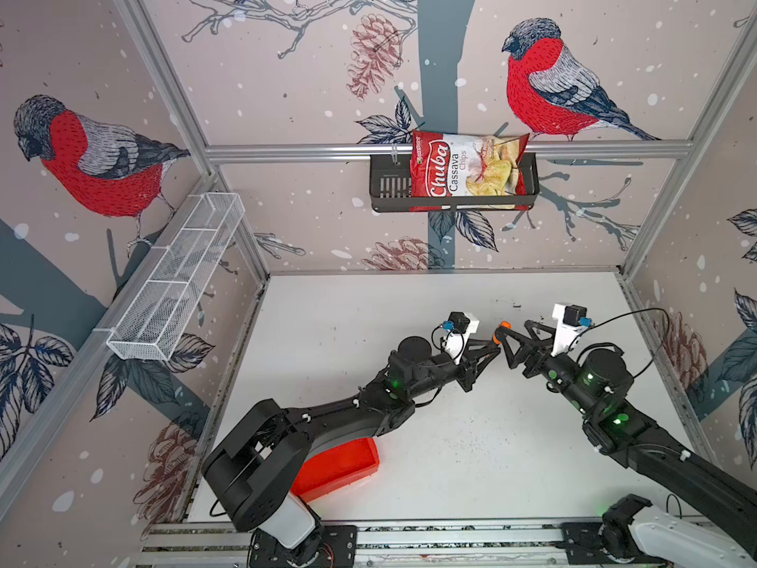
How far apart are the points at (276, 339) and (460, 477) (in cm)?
61.5
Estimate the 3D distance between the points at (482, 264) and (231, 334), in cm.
80.4
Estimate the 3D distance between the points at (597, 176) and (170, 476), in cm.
126.8
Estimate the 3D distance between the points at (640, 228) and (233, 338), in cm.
125.9
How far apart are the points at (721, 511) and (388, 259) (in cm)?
100.1
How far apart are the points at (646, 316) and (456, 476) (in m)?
0.774
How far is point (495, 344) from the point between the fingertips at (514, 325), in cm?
5.2
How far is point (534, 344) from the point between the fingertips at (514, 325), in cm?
9.9
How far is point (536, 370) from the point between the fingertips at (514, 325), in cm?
10.6
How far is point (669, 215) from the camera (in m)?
1.067
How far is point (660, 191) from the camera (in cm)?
105.1
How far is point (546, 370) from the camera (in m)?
0.671
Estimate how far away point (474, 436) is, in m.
0.892
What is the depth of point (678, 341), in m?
1.031
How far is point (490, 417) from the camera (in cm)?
91.9
